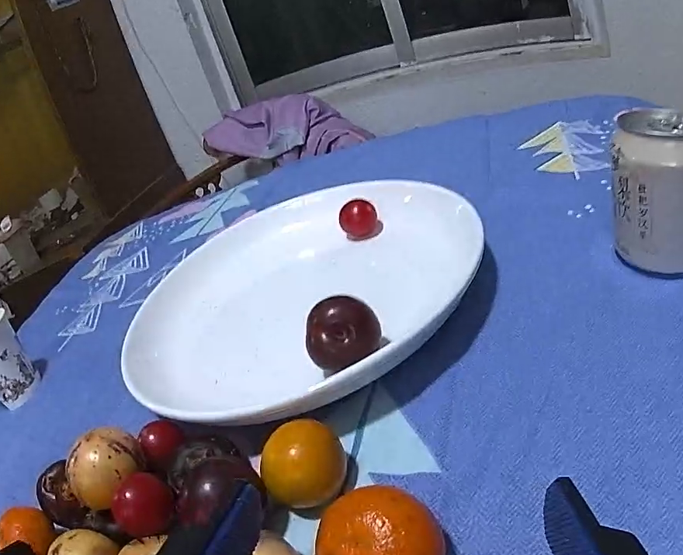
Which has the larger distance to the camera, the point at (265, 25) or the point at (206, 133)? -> the point at (265, 25)
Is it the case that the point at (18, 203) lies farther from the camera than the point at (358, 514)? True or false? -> true
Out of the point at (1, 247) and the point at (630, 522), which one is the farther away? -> the point at (1, 247)
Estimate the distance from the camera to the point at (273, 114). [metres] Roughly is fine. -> ~1.2 metres
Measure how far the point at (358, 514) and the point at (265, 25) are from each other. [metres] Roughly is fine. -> ~1.6 metres
